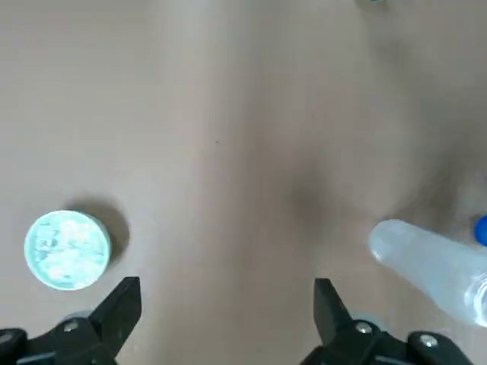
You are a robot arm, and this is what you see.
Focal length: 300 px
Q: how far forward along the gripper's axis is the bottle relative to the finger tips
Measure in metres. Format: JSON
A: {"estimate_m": 0.195}
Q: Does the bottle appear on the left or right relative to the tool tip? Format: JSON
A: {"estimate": "right"}
